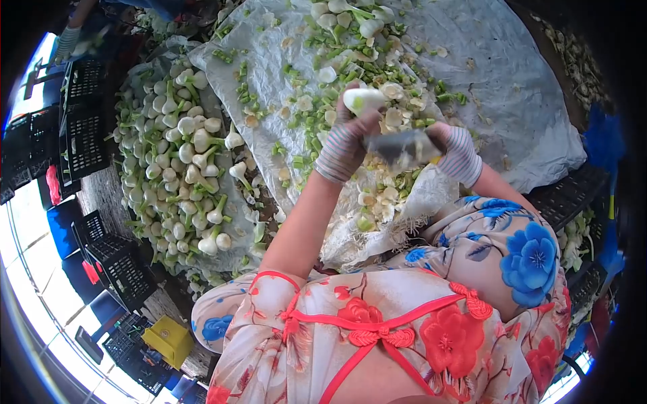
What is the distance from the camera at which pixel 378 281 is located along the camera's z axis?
20.7 cm

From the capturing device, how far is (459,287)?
5.72 inches

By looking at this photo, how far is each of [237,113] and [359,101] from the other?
374mm

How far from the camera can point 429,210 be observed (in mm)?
391

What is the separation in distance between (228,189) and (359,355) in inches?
22.83

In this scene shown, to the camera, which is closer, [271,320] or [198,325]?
[271,320]

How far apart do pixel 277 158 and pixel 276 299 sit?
1.252 feet

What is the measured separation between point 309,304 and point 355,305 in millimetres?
51

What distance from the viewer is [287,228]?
312 millimetres

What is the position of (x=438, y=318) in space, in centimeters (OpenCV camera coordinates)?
(10.4, 9.4, 13.3)

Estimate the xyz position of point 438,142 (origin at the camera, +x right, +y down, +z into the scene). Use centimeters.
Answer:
(17.8, -9.4, 25.0)

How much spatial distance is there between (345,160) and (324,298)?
180 mm

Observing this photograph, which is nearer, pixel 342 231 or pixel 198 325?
pixel 198 325

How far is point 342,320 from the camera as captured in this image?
18.0 cm

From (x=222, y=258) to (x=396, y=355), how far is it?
71.1 centimetres

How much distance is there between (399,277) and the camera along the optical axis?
0.641ft

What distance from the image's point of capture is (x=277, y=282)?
10.53 inches

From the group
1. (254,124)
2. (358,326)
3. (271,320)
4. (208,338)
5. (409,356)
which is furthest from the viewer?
(254,124)

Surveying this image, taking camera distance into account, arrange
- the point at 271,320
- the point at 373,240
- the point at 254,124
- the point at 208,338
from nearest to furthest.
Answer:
1. the point at 271,320
2. the point at 208,338
3. the point at 373,240
4. the point at 254,124

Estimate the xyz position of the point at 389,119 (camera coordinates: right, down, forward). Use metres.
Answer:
(0.159, -0.188, 0.396)

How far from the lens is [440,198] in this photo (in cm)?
40.7

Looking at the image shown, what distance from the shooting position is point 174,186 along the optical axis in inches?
21.01
